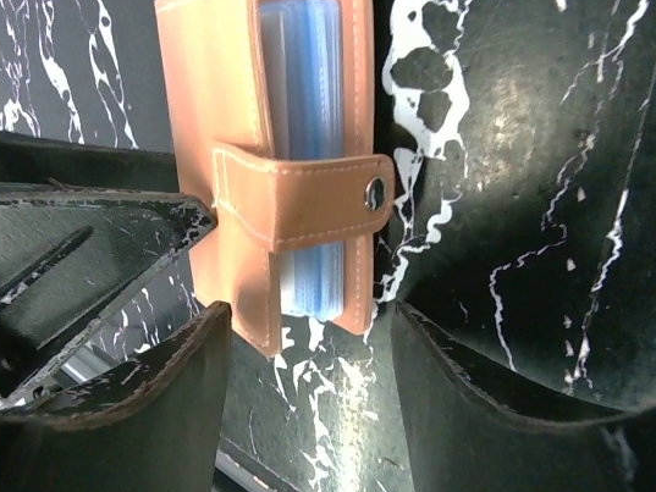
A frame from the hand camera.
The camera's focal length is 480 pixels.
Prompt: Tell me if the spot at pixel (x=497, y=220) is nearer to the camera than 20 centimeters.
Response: Yes

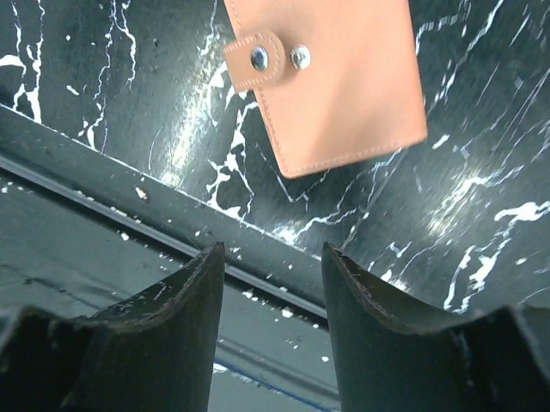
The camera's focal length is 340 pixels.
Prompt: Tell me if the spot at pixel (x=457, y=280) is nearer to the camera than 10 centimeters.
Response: No

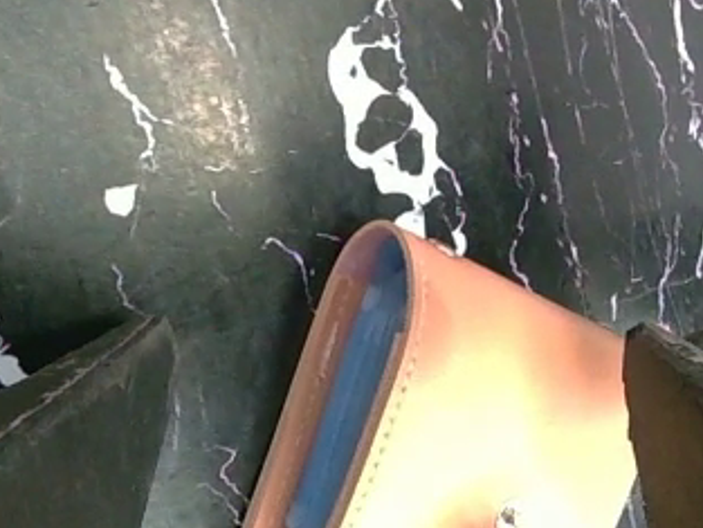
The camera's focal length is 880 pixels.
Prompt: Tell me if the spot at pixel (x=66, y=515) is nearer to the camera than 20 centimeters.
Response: Yes

